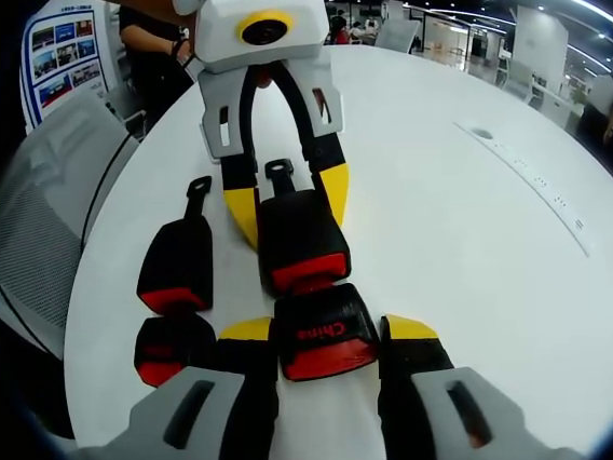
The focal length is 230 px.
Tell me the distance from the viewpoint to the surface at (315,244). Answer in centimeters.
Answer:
14.1 cm
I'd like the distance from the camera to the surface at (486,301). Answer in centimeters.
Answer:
12.7 cm
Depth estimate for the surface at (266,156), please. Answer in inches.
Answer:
10.6 in
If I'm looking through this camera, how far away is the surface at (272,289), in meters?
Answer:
0.142 m
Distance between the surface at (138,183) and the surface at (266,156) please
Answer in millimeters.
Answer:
213 mm
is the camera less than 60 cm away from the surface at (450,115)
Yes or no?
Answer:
yes
